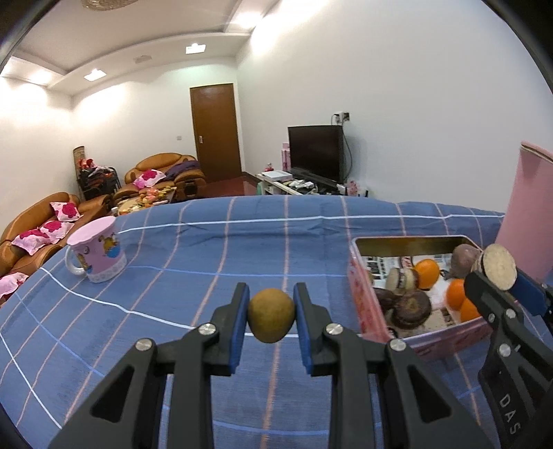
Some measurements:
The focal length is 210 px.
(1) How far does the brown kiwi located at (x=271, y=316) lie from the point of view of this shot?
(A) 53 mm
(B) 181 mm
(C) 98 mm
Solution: (C) 98 mm
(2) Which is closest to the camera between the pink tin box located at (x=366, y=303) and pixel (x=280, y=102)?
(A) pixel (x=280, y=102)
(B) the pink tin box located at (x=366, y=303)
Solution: (B) the pink tin box located at (x=366, y=303)
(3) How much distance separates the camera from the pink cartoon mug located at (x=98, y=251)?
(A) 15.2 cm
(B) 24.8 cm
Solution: (B) 24.8 cm
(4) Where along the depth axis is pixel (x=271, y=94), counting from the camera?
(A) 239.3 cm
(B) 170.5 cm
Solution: (A) 239.3 cm
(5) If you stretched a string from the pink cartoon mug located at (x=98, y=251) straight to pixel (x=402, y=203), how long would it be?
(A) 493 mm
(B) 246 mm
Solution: (A) 493 mm
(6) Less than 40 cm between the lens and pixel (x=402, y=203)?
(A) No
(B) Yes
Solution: (B) Yes
